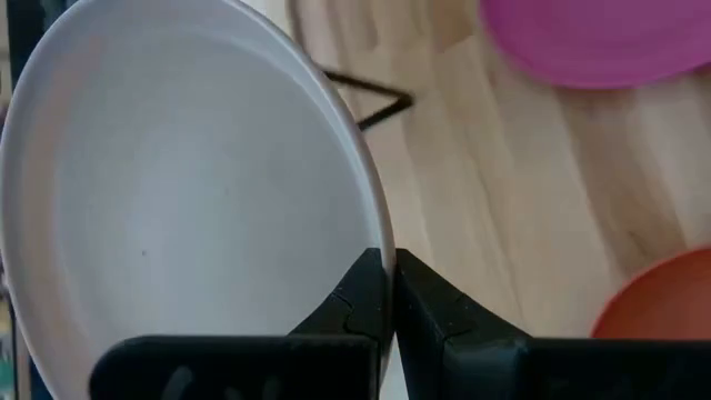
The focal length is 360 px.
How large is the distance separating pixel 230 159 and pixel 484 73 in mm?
248

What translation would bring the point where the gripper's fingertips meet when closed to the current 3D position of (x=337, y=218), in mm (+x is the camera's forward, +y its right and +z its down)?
(8, -17, -14)

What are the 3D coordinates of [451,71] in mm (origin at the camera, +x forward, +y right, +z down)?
(325, 85, -119)

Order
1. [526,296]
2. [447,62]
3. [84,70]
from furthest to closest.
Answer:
[447,62], [526,296], [84,70]

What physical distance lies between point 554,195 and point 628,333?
103 mm

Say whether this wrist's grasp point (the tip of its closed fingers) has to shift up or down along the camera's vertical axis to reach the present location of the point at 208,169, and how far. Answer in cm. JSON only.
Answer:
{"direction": "up", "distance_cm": 3.3}

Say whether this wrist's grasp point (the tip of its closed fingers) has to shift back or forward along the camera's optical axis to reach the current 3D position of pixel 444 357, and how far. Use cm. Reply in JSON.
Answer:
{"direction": "back", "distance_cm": 4.9}

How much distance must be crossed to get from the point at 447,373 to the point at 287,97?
0.095m

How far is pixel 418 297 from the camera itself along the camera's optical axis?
2.95 inches

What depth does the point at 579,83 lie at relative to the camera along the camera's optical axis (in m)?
0.241

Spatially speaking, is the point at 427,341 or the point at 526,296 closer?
the point at 427,341

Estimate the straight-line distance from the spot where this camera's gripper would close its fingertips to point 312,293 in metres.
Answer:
0.035

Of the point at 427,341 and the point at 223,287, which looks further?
the point at 223,287

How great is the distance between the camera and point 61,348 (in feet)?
0.538

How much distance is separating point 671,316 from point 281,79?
0.269 m

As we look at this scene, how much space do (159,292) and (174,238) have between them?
2.7 centimetres

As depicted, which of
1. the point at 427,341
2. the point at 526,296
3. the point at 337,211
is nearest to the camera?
the point at 427,341

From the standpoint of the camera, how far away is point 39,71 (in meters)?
0.145

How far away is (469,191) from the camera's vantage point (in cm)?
31.6

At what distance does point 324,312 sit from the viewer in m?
0.067

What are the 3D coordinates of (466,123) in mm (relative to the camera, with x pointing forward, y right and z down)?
(317, 96, -70)

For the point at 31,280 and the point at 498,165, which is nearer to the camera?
the point at 31,280

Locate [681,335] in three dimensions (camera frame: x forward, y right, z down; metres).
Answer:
(0.222, 0.202, 0.082)

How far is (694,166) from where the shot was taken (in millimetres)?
221

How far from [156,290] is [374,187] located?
0.122 meters

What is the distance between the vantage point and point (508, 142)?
0.965 feet

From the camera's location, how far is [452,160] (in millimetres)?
326
